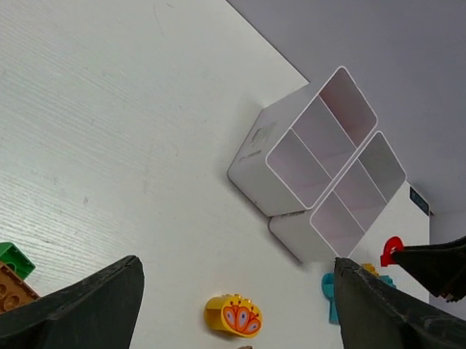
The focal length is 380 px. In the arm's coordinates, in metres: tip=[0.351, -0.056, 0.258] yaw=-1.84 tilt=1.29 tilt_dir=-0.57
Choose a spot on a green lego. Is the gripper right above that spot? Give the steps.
Green lego: at (5, 253)
Where the gripper would land: (38, 298)
Offset right in the picture ≈ -0.036 m
Offset up in the picture ≈ 0.029 m
Picture right, in the arm's axes = (cos(yaw), sin(yaw)) = (cos(-1.84), sin(-1.84)) = (-0.266, -0.964)
Picture up, in the arm's axes = (-sin(yaw), cos(yaw)) = (0.964, -0.266)
Move = offset right × picture right + offset up × picture up = -0.036 × (-0.266, -0.964) + 0.029 × (0.964, -0.266) = (0.038, 0.027) m
Goal = tip + move = (0.351, -0.056) + (0.038, 0.027) = (0.389, -0.029) m
Length of the move = √(0.038² + 0.027²) = 0.047 m
Lined up (within 0.02 m)? 0.047 ≥ 0.02, so no
